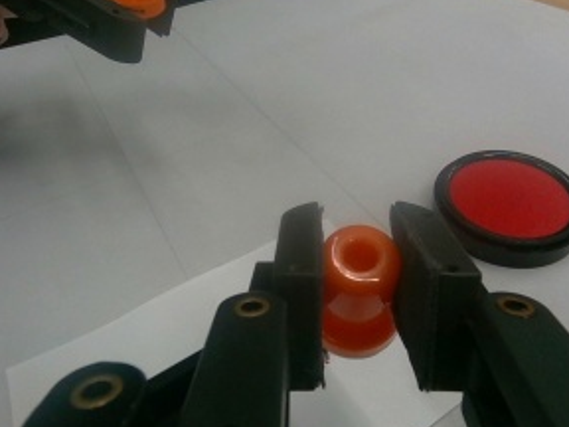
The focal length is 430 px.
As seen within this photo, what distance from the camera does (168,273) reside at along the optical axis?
20.2cm

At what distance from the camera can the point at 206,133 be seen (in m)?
0.282

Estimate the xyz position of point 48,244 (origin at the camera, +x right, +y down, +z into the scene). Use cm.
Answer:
(-11.8, 1.5, 22.6)

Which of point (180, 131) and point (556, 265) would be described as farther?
point (180, 131)

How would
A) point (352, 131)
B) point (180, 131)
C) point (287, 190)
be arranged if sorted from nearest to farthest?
point (287, 190) < point (352, 131) < point (180, 131)

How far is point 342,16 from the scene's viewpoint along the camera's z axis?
39.6 cm

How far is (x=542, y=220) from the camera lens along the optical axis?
0.593 ft

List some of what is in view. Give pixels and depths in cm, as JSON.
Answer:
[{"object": "orange stamp", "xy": [358, 291], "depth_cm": 8.2}]

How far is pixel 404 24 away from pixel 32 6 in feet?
0.953

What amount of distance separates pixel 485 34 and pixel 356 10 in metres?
0.123

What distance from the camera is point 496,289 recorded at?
6.82 inches

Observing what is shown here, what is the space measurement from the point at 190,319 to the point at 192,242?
0.044 meters

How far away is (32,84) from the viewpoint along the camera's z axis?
0.356 meters

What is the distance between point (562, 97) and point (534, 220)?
0.448ft

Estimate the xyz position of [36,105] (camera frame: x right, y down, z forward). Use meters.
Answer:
(-0.182, -0.080, 0.331)

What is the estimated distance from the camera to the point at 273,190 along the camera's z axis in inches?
9.22

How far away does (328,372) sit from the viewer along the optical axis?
158 millimetres

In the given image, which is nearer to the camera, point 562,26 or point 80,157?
point 80,157
